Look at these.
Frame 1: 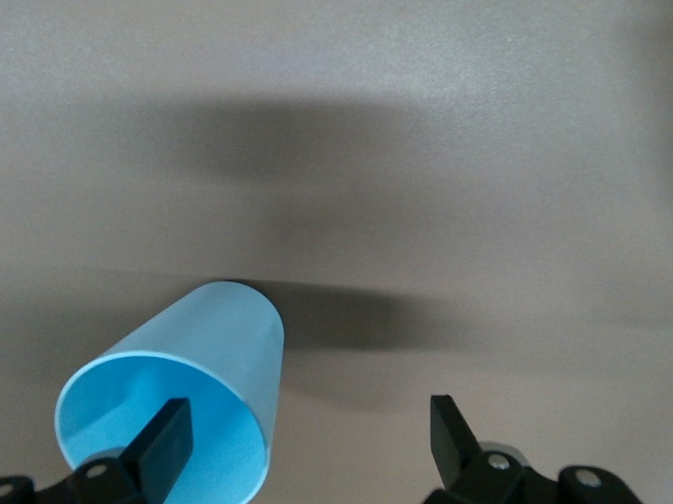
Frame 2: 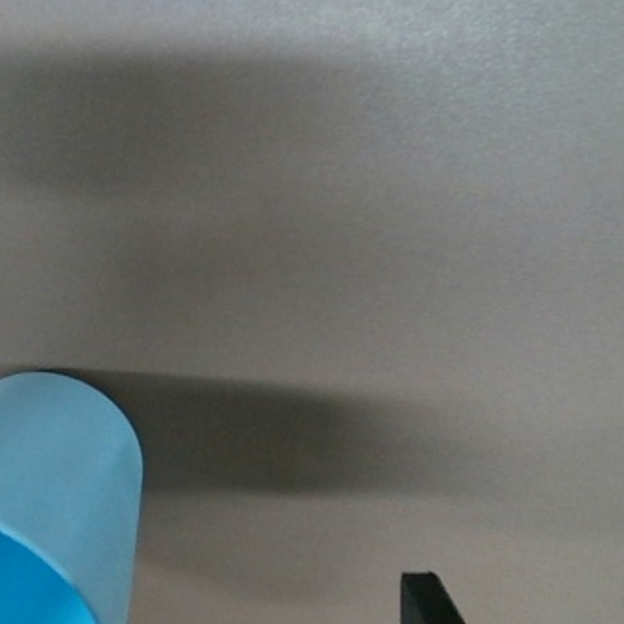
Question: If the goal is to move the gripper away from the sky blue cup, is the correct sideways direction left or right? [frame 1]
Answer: right

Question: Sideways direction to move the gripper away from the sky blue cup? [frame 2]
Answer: right

